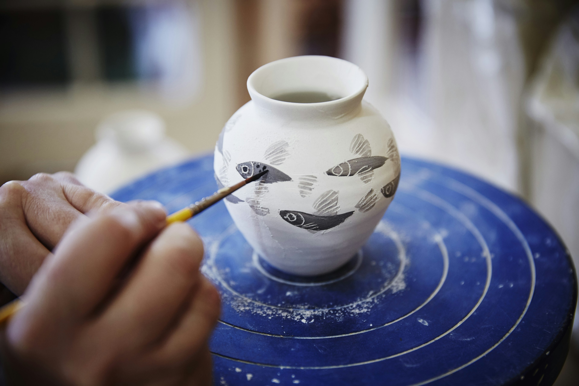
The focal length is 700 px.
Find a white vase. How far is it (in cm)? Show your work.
Location: (307, 164)
Opposite edges: (307, 56), (309, 275)
Size in pixels = √((309 − 307)² + (275 − 56)²) = 219 px
Physical size ≈ 11.0 cm
Depth = focal length × physical size ÷ size in pixels = 700 × 11.0 ÷ 219 = 35.2 cm
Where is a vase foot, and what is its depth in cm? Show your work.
Location: (307, 279)
Opposite edges: (261, 272), (355, 271)
Size in pixels = √((355 − 261)² + (272 − 271)²) = 94 px
Physical size ≈ 5.3 cm
Depth = focal length × physical size ÷ size in pixels = 700 × 5.3 ÷ 94 = 39.5 cm
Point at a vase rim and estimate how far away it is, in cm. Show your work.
Location: (308, 81)
Opposite edges: (247, 84), (367, 83)
Size in pixels = √((367 − 247)² + (84 − 83)²) = 120 px
Physical size ≈ 6.5 cm
Depth = focal length × physical size ÷ size in pixels = 700 × 6.5 ÷ 120 = 37.9 cm
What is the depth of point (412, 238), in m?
0.42
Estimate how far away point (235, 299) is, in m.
0.37
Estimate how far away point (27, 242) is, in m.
0.32
